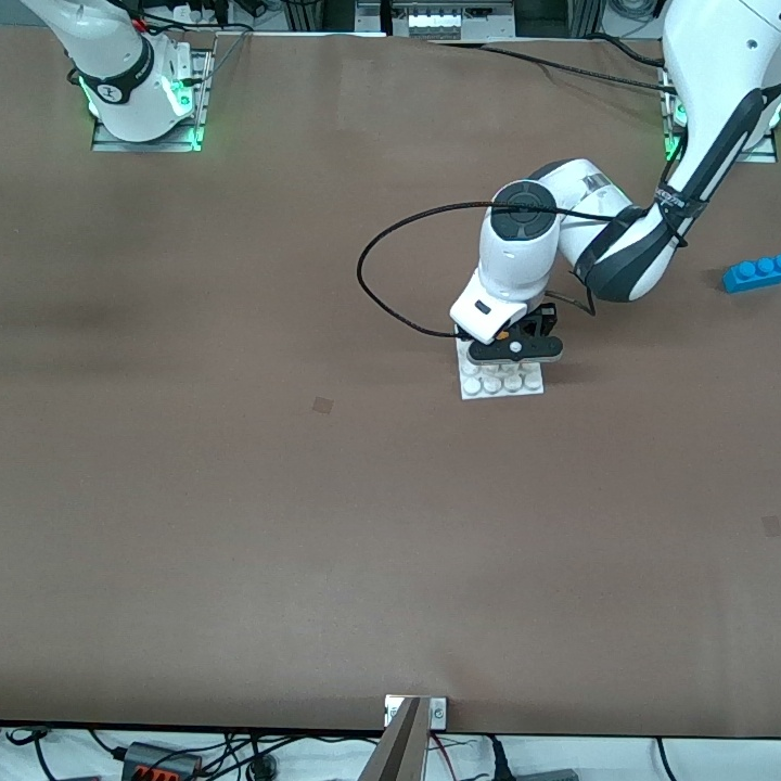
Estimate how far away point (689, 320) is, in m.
1.15
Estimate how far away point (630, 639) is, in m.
1.00
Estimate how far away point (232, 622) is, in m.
1.00
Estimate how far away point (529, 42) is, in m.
1.34
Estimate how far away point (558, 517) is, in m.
1.05
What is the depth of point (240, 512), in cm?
105.5
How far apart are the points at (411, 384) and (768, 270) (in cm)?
60.2
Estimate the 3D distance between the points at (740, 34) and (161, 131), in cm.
100.7
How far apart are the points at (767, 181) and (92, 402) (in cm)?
119.2
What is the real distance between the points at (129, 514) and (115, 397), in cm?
19.1
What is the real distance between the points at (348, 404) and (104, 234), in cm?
52.6
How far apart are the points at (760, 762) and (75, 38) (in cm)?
142.4
